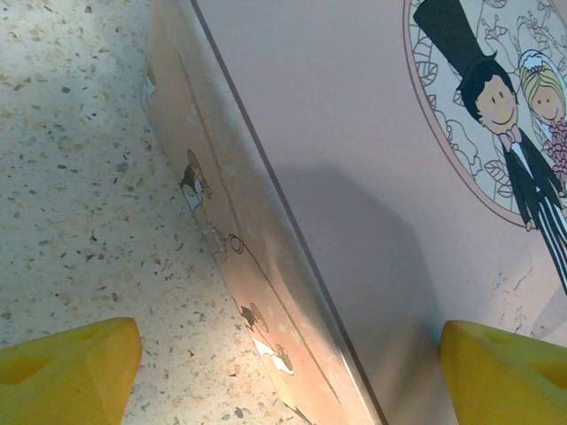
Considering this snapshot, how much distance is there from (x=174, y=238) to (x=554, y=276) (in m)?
0.149

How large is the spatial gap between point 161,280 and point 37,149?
0.072m

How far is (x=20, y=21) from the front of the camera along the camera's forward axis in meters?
0.141

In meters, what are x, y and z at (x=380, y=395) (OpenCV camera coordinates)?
(0.024, 0.045, 0.084)

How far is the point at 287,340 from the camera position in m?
0.113

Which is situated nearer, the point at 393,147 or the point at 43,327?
the point at 393,147

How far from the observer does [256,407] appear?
154 mm

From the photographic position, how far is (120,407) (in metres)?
0.086

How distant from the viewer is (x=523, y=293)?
113 mm

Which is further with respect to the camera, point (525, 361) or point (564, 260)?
point (564, 260)

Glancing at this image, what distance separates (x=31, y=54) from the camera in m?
0.140

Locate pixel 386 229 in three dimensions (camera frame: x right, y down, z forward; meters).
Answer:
(0.028, 0.005, 0.093)

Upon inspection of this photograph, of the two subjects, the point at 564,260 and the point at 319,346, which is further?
the point at 564,260

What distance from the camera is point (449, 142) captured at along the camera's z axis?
11.0 centimetres

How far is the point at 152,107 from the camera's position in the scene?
140 mm

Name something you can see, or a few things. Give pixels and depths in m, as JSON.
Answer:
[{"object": "speckled table", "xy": [72, 177], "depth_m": 0.139}]

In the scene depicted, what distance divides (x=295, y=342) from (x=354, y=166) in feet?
0.187

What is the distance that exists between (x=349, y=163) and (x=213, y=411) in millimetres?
122
